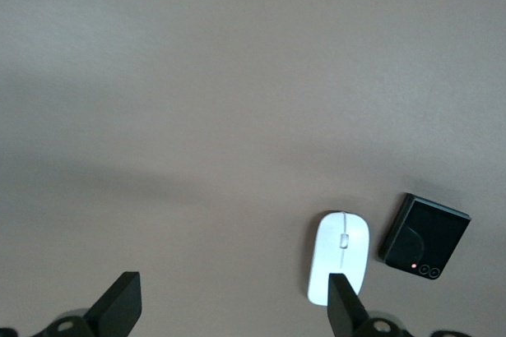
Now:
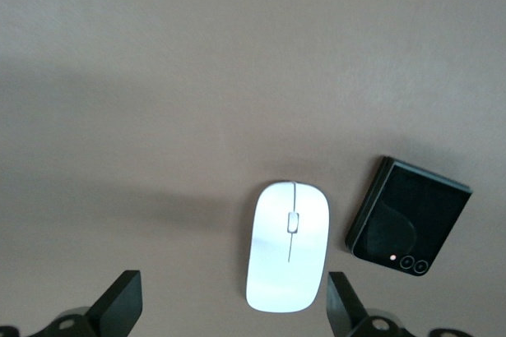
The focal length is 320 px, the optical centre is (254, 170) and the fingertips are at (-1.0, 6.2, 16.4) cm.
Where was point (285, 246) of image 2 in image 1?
[338, 257]
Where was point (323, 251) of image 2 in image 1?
[365, 261]
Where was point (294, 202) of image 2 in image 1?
[344, 227]
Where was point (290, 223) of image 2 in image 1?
[342, 242]
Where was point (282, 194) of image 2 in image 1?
[336, 221]
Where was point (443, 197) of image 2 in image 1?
[449, 223]
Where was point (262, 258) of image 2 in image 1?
[321, 266]
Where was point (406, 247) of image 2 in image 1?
[423, 258]
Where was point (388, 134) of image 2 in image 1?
[410, 178]
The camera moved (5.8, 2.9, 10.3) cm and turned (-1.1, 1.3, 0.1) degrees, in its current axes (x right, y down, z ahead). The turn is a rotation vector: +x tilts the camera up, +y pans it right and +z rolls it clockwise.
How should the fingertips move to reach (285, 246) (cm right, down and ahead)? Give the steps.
Match in image 1: (338, 257)
Lens distortion: small
With the camera's turn undone = (338, 257) rotated by (1.1, -1.3, -0.1) degrees = (330, 250)
Shift in x = 330 - 285 = 45 px
Pixels from centre = 330 - 254 = 76 px
Depth = (focal length * move right - pixels from centre * move ahead) / shift = (320 * 5.8 - 76 * 10.3) / 45 = (1856 - 782.8) / 45 = 1073.2 / 45 = 23.8 cm
Right of the camera = (x - centre x) * depth / focal length = (285 - 254) * 23.8 / 320 = 2.3 cm
Down from the camera = (y - centre y) * depth / focal length = (246 - 170) * 23.8 / 320 = 5.7 cm
Offset = (right, down, depth) - fingertips = (2.3, 5.7, 23.8) - (-1.0, 6.2, 16.4) = (3.3, -0.5, 7.4) cm
Between the fingers? no
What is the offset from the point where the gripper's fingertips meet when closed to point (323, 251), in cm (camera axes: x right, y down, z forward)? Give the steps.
Match in image 1: (365, 261)
Lens distortion: small
With the camera's turn undone = (365, 261) rotated by (1.1, -1.3, -0.1) degrees = (357, 254)
Shift in x = 357 - 323 = 34 px
Pixels from centre = 357 - 254 = 103 px
Depth = (focal length * move right - pixels from centre * move ahead) / shift = (320 * 5.8 - 103 * 10.3) / 34 = (1856 - 1060.9) / 34 = 795.1 / 34 = 23.4 cm
Right of the camera = (x - centre x) * depth / focal length = (323 - 254) * 23.4 / 320 = 5.0 cm
Down from the camera = (y - centre y) * depth / focal length = (251 - 170) * 23.4 / 320 = 5.9 cm
Offset = (right, down, depth) - fingertips = (5.0, 5.9, 23.4) - (-1.0, 6.2, 16.4) = (6.0, -0.3, 7.0) cm
Between the fingers? no
